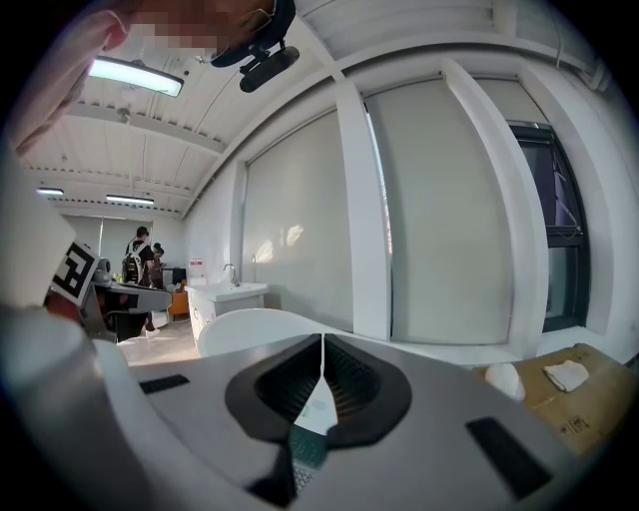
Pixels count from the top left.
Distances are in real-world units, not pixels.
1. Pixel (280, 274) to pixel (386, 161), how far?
Somewhere around 4.4 feet.
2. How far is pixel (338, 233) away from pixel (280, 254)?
roughly 2.2 feet
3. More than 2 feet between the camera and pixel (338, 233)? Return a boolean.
True
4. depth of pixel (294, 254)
Roughly 4.5 feet from the viewpoint.
